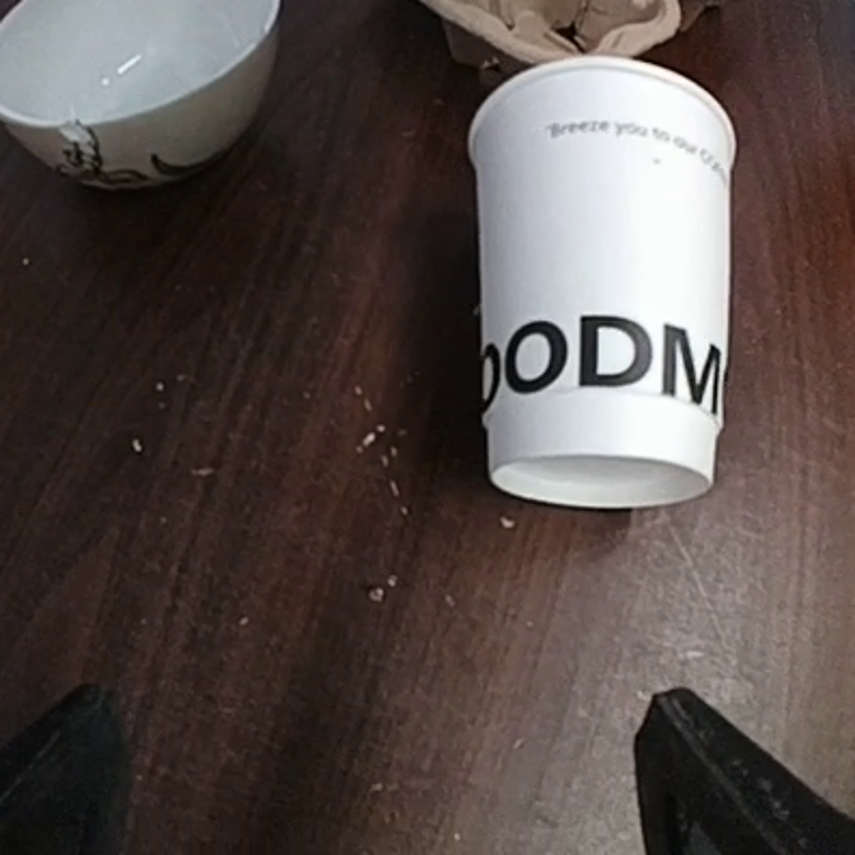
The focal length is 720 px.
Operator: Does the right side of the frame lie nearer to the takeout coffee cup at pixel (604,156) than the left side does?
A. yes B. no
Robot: A.
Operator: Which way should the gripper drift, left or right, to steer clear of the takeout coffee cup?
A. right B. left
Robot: B.
